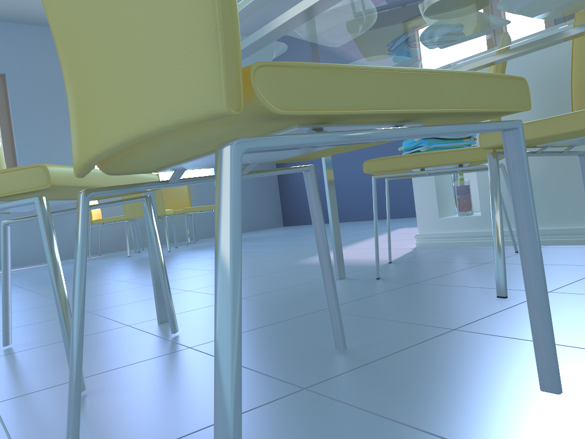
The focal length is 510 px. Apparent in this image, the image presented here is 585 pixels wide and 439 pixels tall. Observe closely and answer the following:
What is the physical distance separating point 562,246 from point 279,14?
1484 mm

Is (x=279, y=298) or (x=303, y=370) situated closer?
(x=303, y=370)

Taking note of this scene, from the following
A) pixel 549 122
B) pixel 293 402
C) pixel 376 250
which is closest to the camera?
pixel 293 402

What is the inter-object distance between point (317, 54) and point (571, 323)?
0.72 meters

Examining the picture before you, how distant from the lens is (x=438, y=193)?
2.32 metres

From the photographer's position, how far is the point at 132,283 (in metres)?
2.33

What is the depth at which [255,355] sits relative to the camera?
0.93m

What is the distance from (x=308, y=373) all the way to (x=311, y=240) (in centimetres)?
295

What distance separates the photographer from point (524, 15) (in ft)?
3.26

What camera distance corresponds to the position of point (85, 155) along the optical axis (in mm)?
525

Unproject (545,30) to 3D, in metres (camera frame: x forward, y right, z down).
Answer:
(1.11, 0.55, -0.41)

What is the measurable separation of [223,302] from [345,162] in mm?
5711

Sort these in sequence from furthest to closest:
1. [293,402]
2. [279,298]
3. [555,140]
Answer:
[279,298] > [555,140] > [293,402]

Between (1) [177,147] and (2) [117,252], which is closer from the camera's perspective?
(1) [177,147]

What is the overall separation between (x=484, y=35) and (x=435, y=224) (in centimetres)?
133

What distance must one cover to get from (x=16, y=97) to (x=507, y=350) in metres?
5.65

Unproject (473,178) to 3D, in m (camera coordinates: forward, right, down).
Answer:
(2.54, 0.91, -0.21)

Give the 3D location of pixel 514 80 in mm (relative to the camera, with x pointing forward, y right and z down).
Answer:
(567, 248, -156)

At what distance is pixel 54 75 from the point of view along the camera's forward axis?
17.9ft

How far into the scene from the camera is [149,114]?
1.31 feet

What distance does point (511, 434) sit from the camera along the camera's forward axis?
526 millimetres

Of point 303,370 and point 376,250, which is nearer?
point 303,370

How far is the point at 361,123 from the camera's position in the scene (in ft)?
1.58
